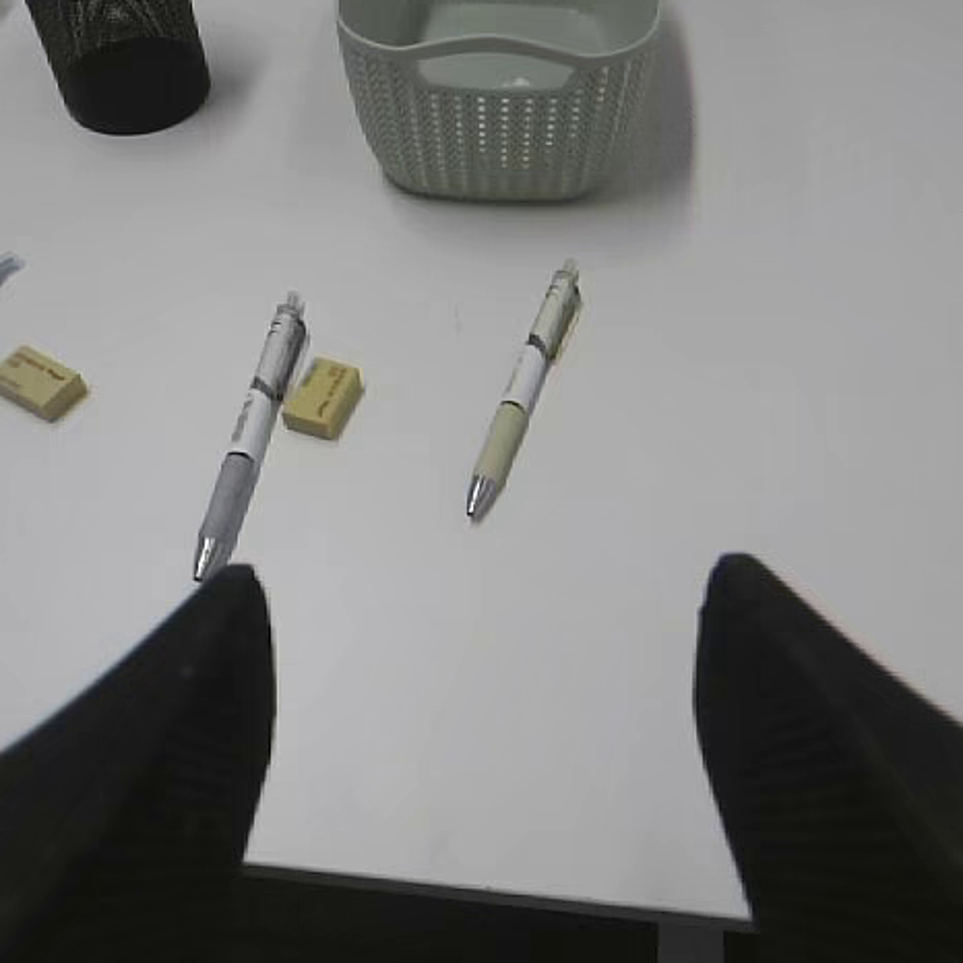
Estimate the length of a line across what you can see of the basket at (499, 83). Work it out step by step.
Physical size ≈ 13.3 cm
Edge pixels: (350, 85), (645, 85)
Size in the image = 645 − 350 = 295 px
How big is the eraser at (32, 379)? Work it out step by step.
Physical size ≈ 3.5 cm
Edge pixels: (2, 362), (74, 404)
Size in the image = √((74 − 2)² + (404 − 362)²) = 83 px
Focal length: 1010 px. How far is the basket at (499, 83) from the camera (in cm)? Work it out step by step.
Distance from the camera = focal length × physical size / size in the image = 1010 × 13.3 / 295 = 45.5 cm
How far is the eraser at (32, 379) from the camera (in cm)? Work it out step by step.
Distance from the camera = focal length × physical size / size in the image = 1010 × 3.5 / 83 = 42.6 cm
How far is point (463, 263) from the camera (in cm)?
47.6
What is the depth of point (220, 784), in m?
0.100
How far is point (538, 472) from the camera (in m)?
0.405
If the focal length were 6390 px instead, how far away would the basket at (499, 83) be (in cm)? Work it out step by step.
Distance from the camera = focal length × physical size / size in the image = 6390 × 13.3 / 295 = 288.1 cm
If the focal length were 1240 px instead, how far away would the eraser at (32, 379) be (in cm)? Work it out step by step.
Distance from the camera = focal length × physical size / size in the image = 1240 × 3.5 / 83 = 52.3 cm
